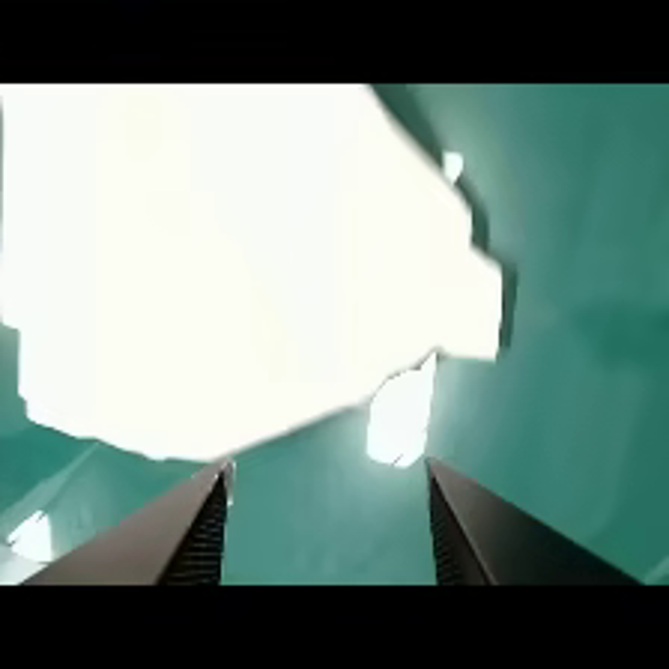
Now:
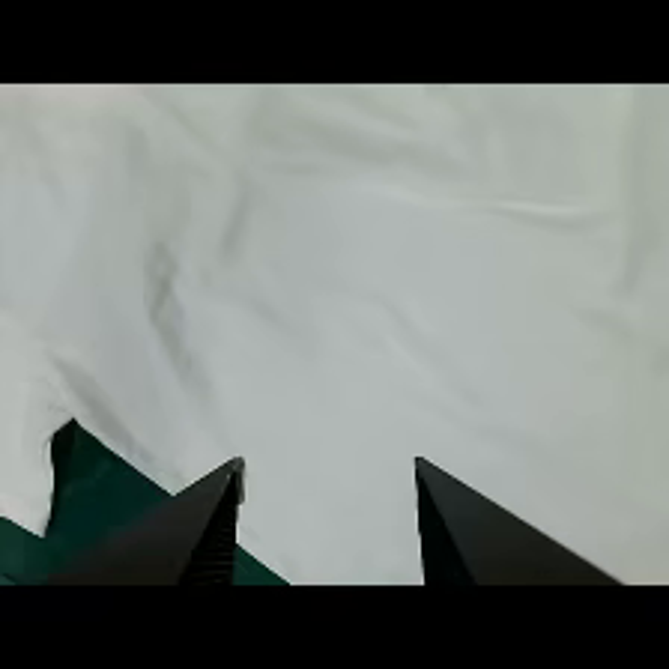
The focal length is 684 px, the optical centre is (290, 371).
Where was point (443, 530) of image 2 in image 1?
on the gripper
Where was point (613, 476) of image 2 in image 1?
out of view
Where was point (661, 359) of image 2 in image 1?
out of view
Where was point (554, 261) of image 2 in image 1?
out of view
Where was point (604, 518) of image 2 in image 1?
out of view
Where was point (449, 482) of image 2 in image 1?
on the gripper
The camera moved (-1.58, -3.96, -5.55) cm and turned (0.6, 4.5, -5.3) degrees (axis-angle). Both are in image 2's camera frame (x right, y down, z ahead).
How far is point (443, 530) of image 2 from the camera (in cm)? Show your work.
Same point in image 1: it moves with the camera, so can't triangulate
Depth by eye ≈ 13.3 cm
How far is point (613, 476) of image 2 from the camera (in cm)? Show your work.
Same point in image 1: out of view, so can't triangulate
Depth by eye ≈ 36.3 cm
